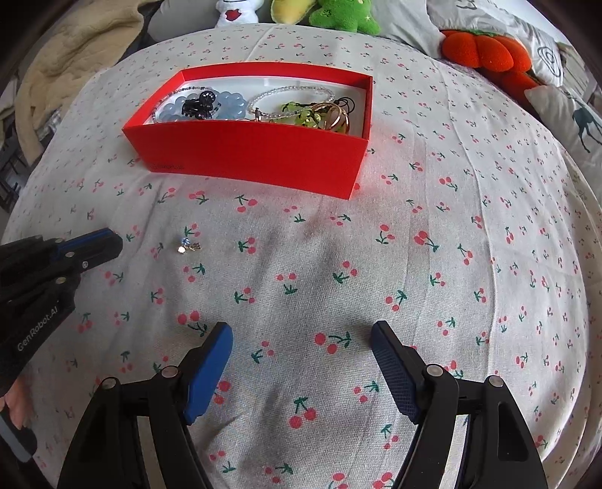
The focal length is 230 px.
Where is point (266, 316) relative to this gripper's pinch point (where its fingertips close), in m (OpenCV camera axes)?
(-0.020, -0.009, -0.009)

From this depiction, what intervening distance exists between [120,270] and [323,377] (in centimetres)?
14.9

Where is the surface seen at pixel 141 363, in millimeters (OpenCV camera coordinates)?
(-93, 58, 102)

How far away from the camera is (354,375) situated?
0.107 meters

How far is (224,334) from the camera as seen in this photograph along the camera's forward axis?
103 mm

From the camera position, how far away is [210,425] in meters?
0.091

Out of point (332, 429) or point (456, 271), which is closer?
point (332, 429)

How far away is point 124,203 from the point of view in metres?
0.144

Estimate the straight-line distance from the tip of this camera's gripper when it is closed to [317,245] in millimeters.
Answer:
49

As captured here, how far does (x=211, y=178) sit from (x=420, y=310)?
16.9 centimetres

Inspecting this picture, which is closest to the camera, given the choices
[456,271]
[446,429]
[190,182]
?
[446,429]

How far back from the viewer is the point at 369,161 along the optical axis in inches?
6.60

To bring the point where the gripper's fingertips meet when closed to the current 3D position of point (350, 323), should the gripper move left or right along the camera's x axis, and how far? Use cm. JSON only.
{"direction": "right", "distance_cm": 2.4}

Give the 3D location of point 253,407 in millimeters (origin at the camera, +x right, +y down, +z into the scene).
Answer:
(-24, 71, 98)

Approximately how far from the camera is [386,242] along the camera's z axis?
0.138 meters

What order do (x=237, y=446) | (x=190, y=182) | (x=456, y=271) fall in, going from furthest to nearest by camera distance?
(x=190, y=182), (x=456, y=271), (x=237, y=446)

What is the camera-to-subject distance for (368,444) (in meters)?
0.088

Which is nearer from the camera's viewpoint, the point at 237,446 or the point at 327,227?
the point at 237,446

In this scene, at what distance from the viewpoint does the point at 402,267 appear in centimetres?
13.0

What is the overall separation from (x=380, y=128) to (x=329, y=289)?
0.162 m

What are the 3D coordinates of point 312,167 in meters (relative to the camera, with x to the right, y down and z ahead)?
(0.006, -0.059, 0.132)

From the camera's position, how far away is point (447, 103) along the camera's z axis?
218 mm

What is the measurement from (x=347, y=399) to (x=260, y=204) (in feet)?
0.417

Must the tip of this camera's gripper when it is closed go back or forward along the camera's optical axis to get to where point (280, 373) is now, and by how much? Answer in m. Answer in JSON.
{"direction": "back", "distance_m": 0.021}

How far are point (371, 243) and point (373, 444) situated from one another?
0.116 meters

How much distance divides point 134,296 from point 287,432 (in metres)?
0.123

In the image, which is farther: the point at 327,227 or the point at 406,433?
the point at 327,227
